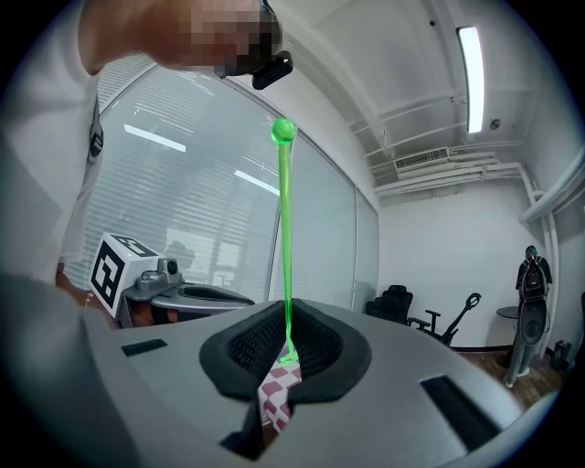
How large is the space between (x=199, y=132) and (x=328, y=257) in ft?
3.90

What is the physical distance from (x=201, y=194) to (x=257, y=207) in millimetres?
287

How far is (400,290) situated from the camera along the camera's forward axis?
183.4cm

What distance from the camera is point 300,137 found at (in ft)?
3.37

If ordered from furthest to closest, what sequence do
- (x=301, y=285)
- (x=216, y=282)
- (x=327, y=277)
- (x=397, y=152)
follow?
(x=397, y=152) > (x=327, y=277) > (x=301, y=285) > (x=216, y=282)

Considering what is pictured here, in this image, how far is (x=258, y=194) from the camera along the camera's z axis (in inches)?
28.98

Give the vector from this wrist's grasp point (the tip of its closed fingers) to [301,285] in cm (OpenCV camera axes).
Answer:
(6.6, 29.8, 76.3)

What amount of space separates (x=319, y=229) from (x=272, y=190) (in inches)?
18.58

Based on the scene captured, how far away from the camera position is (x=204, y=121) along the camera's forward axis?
0.55 meters

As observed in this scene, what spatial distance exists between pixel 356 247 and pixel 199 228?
148.3 centimetres

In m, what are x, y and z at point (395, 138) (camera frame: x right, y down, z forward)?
(1.719, -1.561, 1.719)

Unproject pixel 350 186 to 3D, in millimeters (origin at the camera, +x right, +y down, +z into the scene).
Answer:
(709, -560, 1557)

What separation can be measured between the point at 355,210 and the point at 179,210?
5.381 ft

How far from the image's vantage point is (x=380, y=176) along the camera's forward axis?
7.583 ft

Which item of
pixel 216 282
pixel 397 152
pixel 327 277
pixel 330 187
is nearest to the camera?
pixel 216 282

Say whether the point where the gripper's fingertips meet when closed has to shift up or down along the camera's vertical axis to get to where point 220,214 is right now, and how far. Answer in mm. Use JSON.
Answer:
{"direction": "up", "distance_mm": 136}

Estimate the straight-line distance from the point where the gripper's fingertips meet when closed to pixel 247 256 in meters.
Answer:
0.60

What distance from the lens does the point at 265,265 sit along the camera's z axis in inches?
28.34

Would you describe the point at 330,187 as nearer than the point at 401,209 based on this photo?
Yes

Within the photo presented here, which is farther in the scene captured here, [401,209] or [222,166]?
[401,209]

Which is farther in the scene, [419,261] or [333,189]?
[419,261]

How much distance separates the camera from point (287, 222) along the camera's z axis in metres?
0.09

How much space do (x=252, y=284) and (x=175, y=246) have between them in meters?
0.40

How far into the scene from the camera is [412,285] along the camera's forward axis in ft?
5.75

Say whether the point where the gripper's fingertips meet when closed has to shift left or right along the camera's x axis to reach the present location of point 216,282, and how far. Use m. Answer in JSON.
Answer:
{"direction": "left", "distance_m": 0.335}

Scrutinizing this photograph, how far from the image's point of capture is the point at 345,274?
1261mm

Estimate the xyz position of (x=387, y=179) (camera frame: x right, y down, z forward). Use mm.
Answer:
(1848, -1022, 2286)
